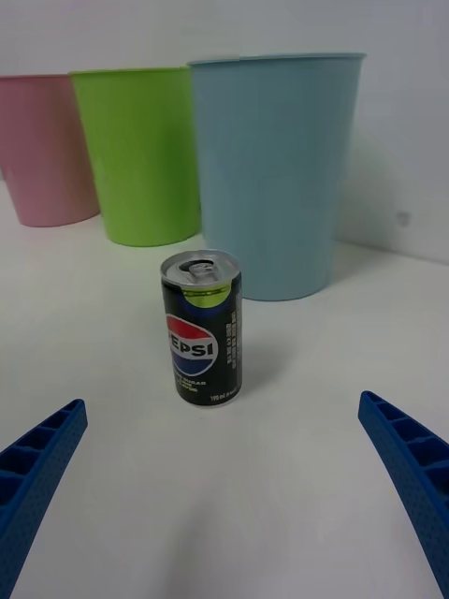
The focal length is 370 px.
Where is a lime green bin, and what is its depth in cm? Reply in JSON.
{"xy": [140, 154], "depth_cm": 46.5}
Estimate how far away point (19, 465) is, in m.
0.110
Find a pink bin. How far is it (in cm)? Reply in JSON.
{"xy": [45, 151], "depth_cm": 56.3}
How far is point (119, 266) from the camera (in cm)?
47.8
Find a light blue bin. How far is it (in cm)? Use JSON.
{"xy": [271, 173], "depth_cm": 32.2}
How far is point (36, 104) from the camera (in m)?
0.527
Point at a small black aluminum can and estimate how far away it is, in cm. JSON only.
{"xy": [202, 327], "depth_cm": 23.3}
